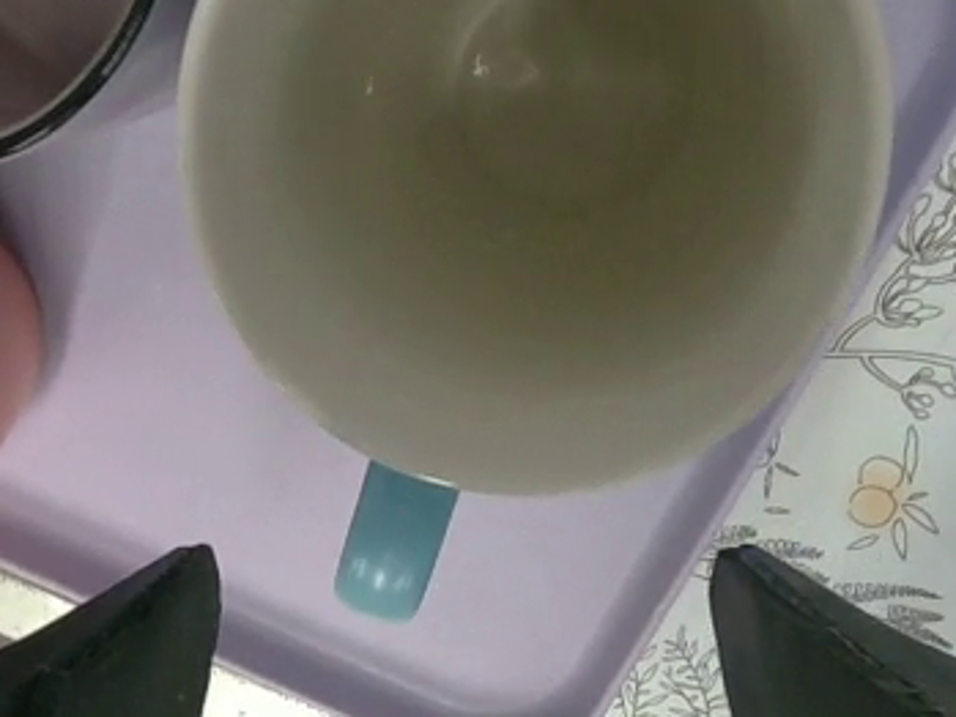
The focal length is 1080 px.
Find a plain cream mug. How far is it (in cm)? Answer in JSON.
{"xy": [535, 99], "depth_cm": 20.6}
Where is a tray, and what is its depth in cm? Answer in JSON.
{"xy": [152, 447], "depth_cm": 26.2}
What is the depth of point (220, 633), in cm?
27.6
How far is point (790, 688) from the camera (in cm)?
11.7
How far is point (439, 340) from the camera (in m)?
0.156
